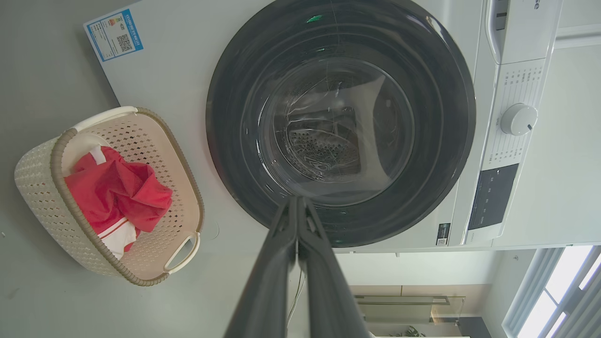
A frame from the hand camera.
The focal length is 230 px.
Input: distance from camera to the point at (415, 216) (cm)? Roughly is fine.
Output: 40 cm
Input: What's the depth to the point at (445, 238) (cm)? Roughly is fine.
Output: 43 cm
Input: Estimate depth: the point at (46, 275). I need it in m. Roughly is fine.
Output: 0.33 m
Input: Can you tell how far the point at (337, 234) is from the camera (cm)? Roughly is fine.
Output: 44 cm
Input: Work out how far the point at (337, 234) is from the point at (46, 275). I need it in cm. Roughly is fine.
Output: 48 cm
